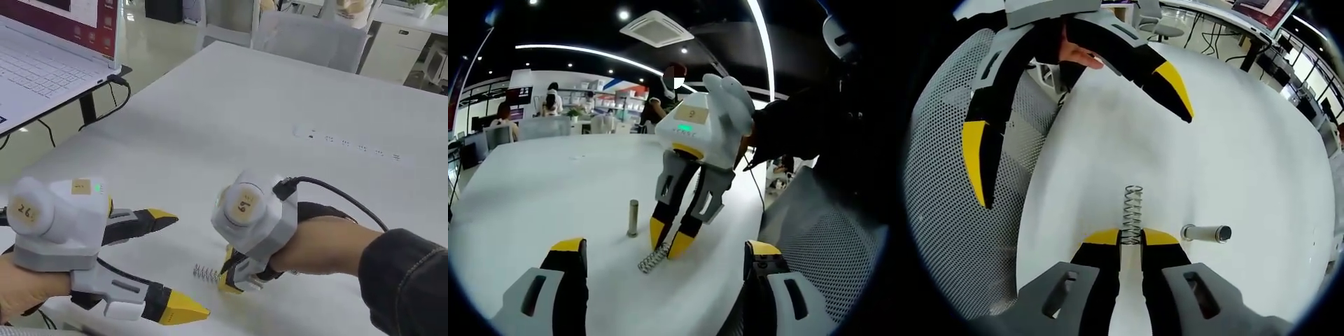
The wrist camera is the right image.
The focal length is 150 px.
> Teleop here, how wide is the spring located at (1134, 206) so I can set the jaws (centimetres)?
1.6 centimetres
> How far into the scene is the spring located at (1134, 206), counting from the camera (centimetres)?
12.9 centimetres
